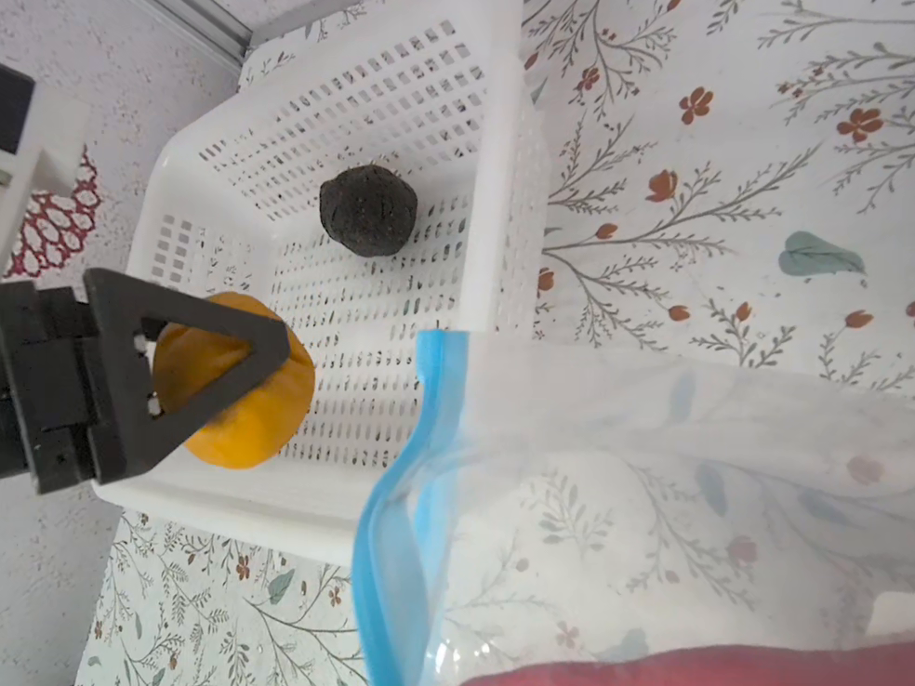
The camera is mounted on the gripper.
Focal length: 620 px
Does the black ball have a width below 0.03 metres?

No

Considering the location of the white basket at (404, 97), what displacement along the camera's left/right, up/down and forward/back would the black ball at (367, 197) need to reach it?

Right by 0.023 metres, up by 0.049 metres, back by 0.019 metres

